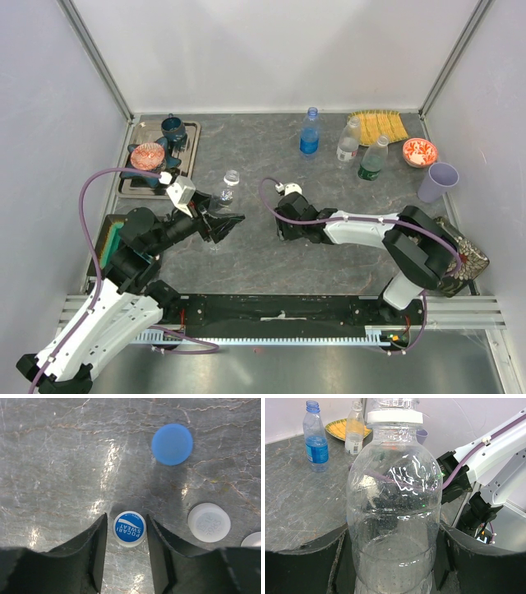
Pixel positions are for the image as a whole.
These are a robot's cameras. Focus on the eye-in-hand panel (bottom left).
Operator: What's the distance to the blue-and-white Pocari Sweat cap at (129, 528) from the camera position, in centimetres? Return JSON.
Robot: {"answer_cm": 13.6}
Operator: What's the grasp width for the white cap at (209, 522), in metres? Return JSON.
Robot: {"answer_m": 0.034}
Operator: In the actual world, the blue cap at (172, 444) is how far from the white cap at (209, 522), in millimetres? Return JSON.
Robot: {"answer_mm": 71}
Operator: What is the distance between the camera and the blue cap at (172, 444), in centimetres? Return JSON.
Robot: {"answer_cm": 12.5}
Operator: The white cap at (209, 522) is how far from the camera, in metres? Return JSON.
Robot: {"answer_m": 0.132}
